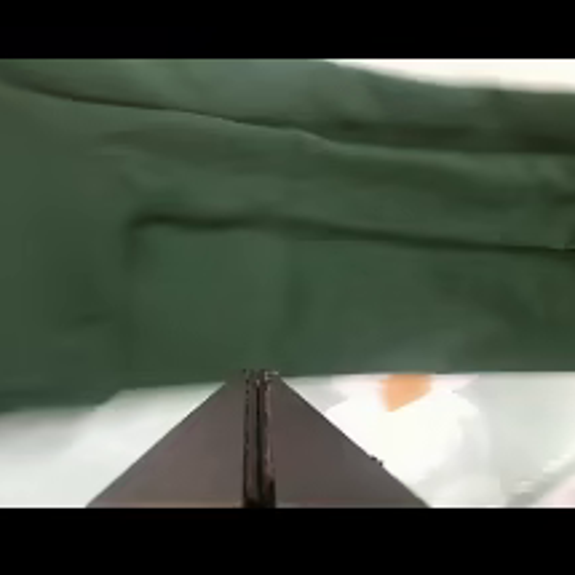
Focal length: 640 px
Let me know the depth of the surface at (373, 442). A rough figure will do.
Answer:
38cm.
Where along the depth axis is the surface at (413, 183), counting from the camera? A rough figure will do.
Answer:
Around 38cm.
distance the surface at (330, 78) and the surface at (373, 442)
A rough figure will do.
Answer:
Somewhere around 21cm.
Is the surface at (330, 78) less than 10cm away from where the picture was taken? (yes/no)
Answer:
No
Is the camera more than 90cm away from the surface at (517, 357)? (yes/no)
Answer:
No
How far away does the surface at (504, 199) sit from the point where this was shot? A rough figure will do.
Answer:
The camera is 42cm from the surface at (504, 199).
